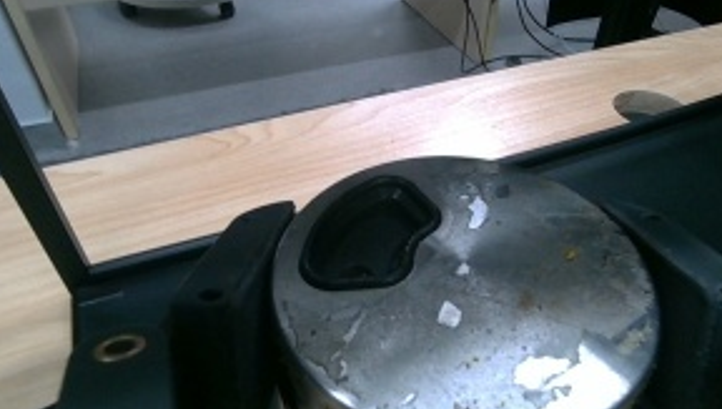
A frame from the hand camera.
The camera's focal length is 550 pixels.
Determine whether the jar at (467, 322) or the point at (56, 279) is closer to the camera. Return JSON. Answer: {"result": "jar at (467, 322)"}
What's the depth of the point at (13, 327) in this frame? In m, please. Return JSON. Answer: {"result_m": 0.266}
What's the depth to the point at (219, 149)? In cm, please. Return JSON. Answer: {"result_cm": 34.5}
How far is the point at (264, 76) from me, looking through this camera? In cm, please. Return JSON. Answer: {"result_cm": 174.7}
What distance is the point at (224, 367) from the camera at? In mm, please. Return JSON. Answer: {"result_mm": 72}
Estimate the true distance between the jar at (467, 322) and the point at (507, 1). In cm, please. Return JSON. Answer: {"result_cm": 217.7}
